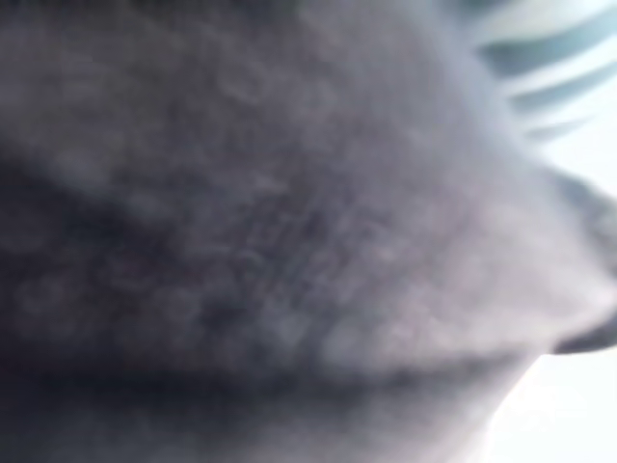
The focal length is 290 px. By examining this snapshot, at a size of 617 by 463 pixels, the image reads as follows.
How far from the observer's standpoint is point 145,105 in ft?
0.20

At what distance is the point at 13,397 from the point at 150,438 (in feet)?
0.08

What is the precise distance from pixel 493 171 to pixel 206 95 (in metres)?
0.08

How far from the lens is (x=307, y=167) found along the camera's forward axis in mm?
70

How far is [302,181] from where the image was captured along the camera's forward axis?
6.9 centimetres

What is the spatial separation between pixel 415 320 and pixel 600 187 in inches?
3.65

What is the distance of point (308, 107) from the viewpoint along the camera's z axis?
7.2 cm

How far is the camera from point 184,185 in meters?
0.06

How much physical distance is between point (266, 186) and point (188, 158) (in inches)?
0.68

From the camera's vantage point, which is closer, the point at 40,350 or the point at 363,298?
the point at 40,350

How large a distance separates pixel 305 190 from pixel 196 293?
0.109 feet

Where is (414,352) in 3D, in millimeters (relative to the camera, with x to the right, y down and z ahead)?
(24, 28, 73)

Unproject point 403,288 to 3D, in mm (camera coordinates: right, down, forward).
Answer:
(22, 13, 75)

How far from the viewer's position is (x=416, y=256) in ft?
0.25

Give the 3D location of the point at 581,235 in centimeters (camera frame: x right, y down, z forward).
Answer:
(8.5, -0.1, 9.3)

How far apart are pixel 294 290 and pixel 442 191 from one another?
4.8 centimetres

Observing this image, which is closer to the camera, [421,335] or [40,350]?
[40,350]

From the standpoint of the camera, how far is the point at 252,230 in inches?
2.58

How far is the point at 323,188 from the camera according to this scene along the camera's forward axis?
2.76 inches

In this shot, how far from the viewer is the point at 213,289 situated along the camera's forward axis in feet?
0.21
